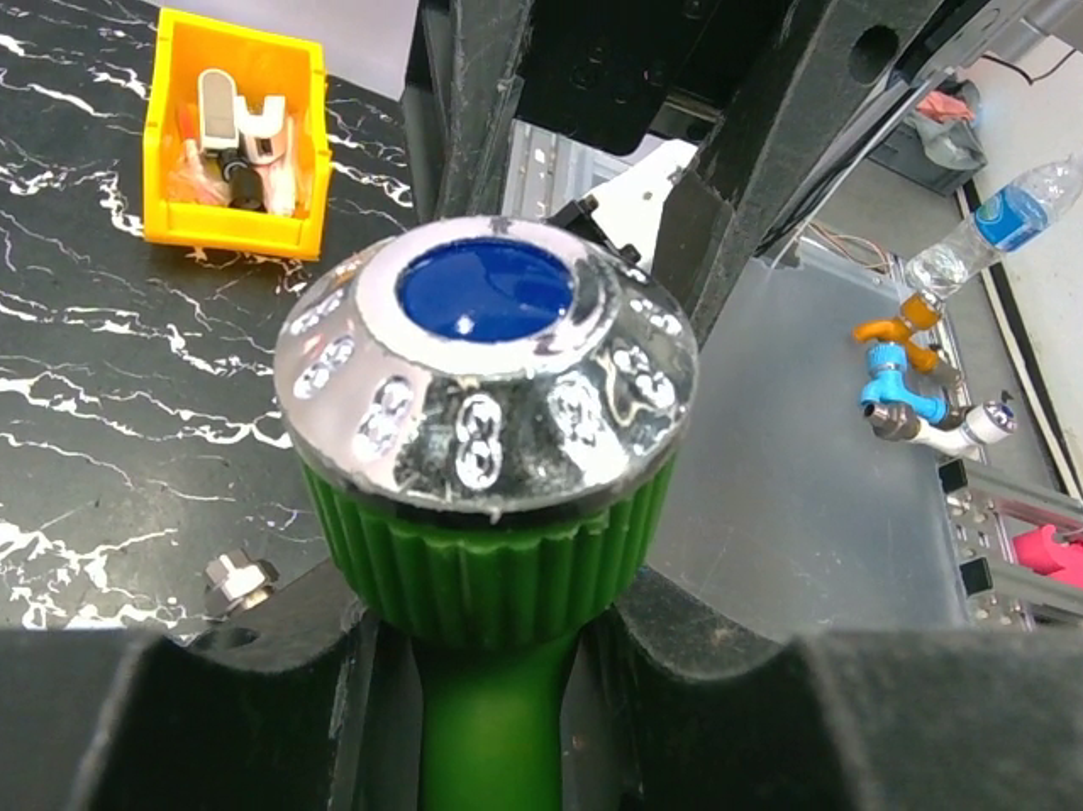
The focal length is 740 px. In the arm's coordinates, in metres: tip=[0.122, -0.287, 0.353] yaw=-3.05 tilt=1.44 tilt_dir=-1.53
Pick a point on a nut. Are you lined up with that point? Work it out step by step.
Nut: at (241, 578)
Where the gripper would land, going straight down: (276, 729)
Gap right in the picture: about -0.036 m
Gap up in the picture: about 0.073 m
Picture right, in the arm's axes = (cos(yaw), sin(yaw)) = (cos(-3.05), sin(-3.05)) = (-0.996, -0.091)
Picture up, in the arm's axes = (-sin(yaw), cos(yaw)) = (0.091, -0.996)
Move = gap right * picture right + gap up * picture up = -0.036 * (-0.996, -0.091) + 0.073 * (0.091, -0.996) = (0.042, -0.069) m
Goal = tip + move = (0.122, -0.287) + (0.042, -0.069) = (0.164, -0.356) m
Length of the move = sqrt(0.042^2 + (-0.069)^2) = 0.081 m
Lined up (within 0.02 m)? 0.081 >= 0.02, so no
